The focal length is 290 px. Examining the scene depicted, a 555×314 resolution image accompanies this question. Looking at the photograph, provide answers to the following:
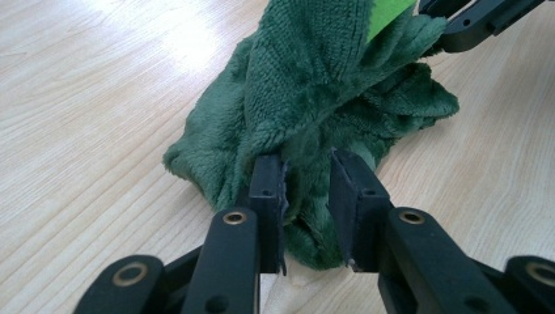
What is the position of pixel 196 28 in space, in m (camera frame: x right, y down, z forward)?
(-0.072, -0.115, 0.252)

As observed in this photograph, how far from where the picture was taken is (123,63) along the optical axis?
229 millimetres

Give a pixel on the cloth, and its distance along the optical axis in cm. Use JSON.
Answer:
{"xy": [314, 85], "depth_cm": 9.8}

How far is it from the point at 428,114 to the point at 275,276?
0.124 meters

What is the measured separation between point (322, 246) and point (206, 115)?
78 millimetres

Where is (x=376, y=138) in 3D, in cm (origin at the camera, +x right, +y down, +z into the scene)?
(5.9, -1.2, 17.1)

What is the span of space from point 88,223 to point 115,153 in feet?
0.153

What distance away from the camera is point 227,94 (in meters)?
0.123

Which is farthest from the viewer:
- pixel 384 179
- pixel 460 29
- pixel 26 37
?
pixel 26 37

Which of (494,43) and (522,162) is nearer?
(522,162)

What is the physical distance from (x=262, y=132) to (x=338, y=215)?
0.116 ft

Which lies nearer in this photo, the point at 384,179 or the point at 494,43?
the point at 384,179

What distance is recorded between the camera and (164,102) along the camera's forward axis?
0.681 ft

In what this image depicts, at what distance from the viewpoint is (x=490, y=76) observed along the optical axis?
21.9 centimetres

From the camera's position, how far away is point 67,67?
22.7 cm

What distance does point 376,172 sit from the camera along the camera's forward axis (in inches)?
6.97

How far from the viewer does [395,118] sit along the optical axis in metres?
0.166

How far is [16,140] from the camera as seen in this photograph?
0.190 meters
